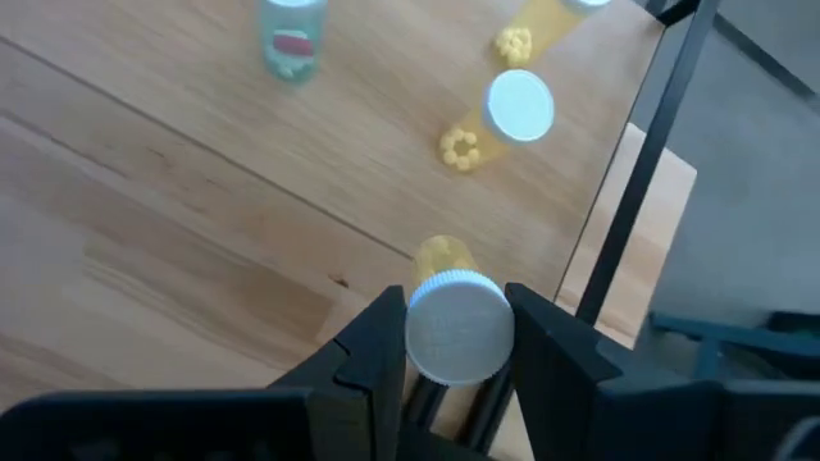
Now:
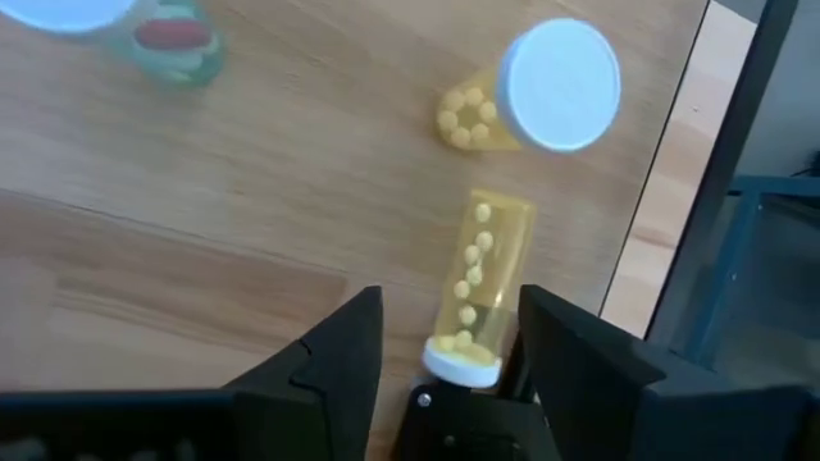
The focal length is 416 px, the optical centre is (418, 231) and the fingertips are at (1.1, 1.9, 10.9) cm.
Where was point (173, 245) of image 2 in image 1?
[197, 240]
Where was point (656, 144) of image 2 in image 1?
[595, 193]
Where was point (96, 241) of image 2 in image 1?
[132, 222]
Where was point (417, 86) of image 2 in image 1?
[433, 114]
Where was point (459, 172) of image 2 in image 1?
[451, 182]
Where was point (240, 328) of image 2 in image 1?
[235, 328]
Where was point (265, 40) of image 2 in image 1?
[344, 66]
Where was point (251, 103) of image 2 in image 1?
[325, 101]
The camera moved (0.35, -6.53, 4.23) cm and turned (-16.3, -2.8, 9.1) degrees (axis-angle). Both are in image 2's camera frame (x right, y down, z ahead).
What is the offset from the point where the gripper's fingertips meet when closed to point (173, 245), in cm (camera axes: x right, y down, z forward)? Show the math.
Same point in image 1: (197, 240)
Lens distortion: small
Without the rotation = (197, 240) rotated by (16.3, 2.8, -9.1) degrees = (213, 155)
Disparity in y = 155 - 245 = -90 px
Pixels from centre = 155 - 231 = -76 px
Depth = (focal length * move down - pixels from centre * move ahead) / disparity = (416 * (-6.53) - (-76) * 4.23) / (-90) = (-2716.48 - (-321.48)) / (-90) = -2395 / (-90) = 26.6 cm
Right of the camera ~ -15.8 cm
Down from the camera ~ 0.9 cm
Offset = (right, down, depth) - fingertips = (-15.8, 0.9, 26.6) - (1.1, 1.9, 10.9) = (-16.9, -1.0, 15.7) cm
Between the fingers? no
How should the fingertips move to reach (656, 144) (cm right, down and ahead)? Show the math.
Same point in image 1: (595, 193)
Lens distortion: small
Without the rotation = (595, 193) rotated by (16.3, 2.8, -9.1) degrees = (616, 32)
Disparity in y = 32 - 144 = -112 px
Pixels from centre = 32 - 231 = -199 px
Depth = (focal length * move down - pixels from centre * move ahead) / disparity = (416 * (-6.53) - (-199) * 4.23) / (-112) = (-2716.48 - (-841.77)) / (-112) = -1874.71 / (-112) = 16.7 cm
Right of the camera = (x - centre x) * depth / focal length = (656 - 418) * 16.7 / 416 = 9.6 cm
Down from the camera = (y - centre y) * depth / focal length = (144 - 231) * 16.7 / 416 = -3.5 cm
Offset = (right, down, depth) - fingertips = (9.6, -3.5, 16.7) - (1.1, 1.9, 10.9) = (8.5, -5.4, 5.8) cm
Between the fingers? no
